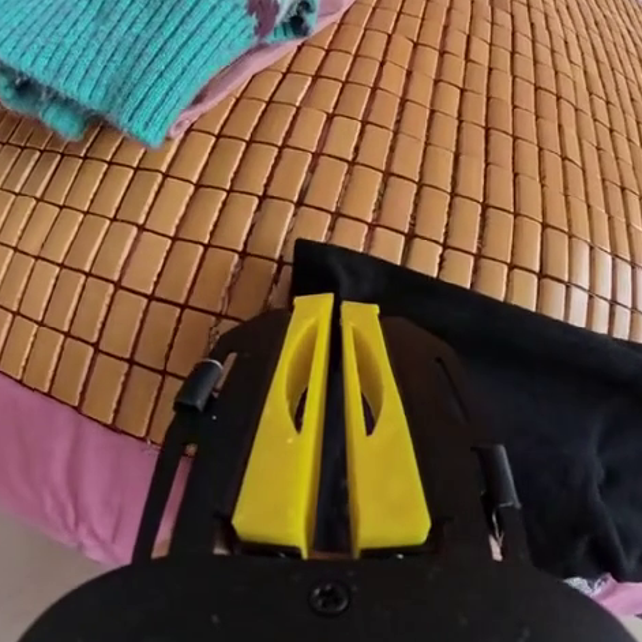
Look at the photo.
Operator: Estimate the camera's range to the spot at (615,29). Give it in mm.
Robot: Somewhere near 385 millimeters.
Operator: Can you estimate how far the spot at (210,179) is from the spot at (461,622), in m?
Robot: Approximately 0.282 meters.
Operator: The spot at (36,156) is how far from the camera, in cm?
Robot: About 26.1 centimeters.
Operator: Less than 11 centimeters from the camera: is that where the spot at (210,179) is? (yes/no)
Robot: no
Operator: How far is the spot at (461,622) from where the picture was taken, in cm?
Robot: 4.4 centimeters or so.
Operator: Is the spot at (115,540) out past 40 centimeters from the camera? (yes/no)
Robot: no
